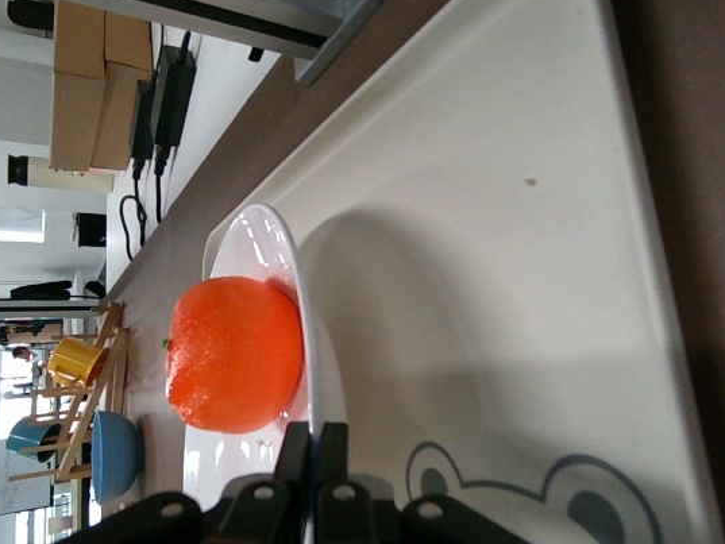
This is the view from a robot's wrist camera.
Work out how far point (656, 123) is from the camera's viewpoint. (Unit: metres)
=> 0.135 m
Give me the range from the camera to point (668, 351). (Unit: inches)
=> 4.8 in
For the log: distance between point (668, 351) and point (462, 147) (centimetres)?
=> 10.2 cm
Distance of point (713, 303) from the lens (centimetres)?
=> 12.1 cm
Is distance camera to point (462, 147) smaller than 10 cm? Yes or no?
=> no
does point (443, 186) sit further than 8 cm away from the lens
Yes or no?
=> yes
